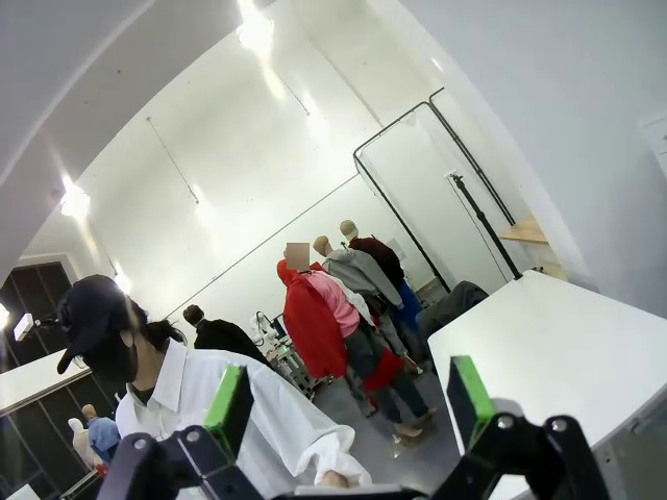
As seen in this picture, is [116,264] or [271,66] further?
[116,264]

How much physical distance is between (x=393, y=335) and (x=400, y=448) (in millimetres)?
1269

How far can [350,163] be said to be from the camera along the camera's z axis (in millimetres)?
5548

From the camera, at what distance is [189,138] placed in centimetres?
560.3

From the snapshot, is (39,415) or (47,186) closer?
(47,186)

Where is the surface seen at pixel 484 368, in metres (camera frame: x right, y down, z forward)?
(0.470, 0.341, 1.078)

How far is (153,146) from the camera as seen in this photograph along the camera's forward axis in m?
5.549

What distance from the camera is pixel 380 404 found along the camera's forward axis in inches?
97.94

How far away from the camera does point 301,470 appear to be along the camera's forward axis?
69.7 cm

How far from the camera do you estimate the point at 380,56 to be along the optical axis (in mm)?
5393

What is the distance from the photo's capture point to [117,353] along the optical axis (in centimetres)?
69.9

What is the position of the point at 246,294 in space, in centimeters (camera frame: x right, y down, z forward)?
(-133.9, 54.3, 568.8)

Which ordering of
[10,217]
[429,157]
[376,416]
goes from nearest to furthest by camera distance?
[10,217], [376,416], [429,157]

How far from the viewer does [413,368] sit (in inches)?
135.33

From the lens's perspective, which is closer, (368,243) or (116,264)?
(368,243)

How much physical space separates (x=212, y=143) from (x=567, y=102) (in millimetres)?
5414

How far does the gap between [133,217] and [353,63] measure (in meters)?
4.427

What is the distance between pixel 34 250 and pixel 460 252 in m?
7.334

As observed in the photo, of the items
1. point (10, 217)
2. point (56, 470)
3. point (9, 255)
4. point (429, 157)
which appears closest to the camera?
point (10, 217)

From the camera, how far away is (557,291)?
3.893 feet

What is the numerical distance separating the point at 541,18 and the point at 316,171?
4623 mm

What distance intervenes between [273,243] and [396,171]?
2.710 meters

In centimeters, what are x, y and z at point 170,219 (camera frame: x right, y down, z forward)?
(-264.8, -64.7, 571.5)
